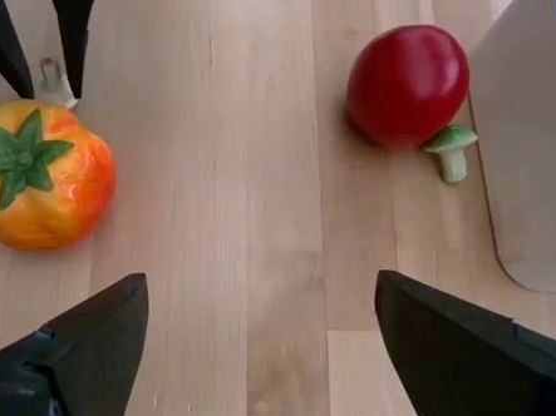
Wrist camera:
Question: Should the gripper head left in the camera's view if it wants to get sideways closer to the orange pepper seen at (33, 163)?
Answer: yes

Question: A crop window starts centred on the image; to bring it closer to the orange pepper seen at (33, 163), should it slide right or left?
Answer: left

